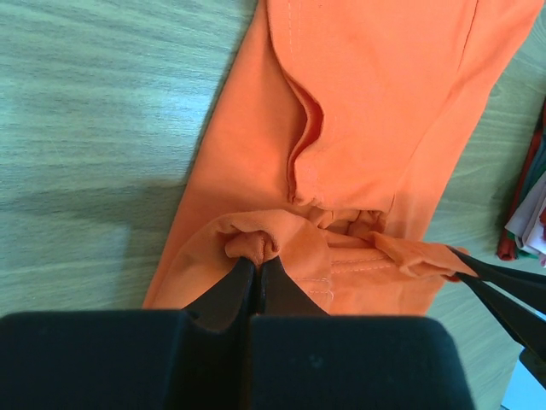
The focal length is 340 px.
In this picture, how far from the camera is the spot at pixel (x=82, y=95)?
13.6 centimetres from the camera.

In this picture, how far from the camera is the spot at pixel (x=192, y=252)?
15.2 centimetres from the camera.

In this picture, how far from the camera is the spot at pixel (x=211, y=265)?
15.1 centimetres from the camera.

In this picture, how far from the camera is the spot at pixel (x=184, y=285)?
15.3 centimetres from the camera.

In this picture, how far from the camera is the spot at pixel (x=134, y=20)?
13.9 centimetres from the camera.

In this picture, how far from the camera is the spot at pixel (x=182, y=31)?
15.0 centimetres from the camera.

